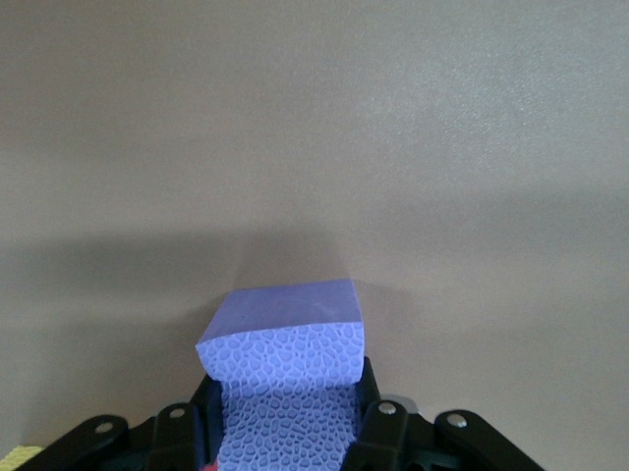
What's the depth of the spot at pixel (404, 77) in this frame? No need to be exact.
=> Approximately 17 centimetres.
Which of the spot at pixel (308, 292) and the purple cube at pixel (286, 343) is at the greater distance from the camera?
=> The spot at pixel (308, 292), by depth.
At what distance from the camera does the spot at pixel (92, 246) appear? No need to be exact.
=> Estimated at 19 centimetres.
I'd like the distance from the camera to the spot at pixel (573, 250). No need to be exact.
=> It's roughly 18 centimetres from the lens.
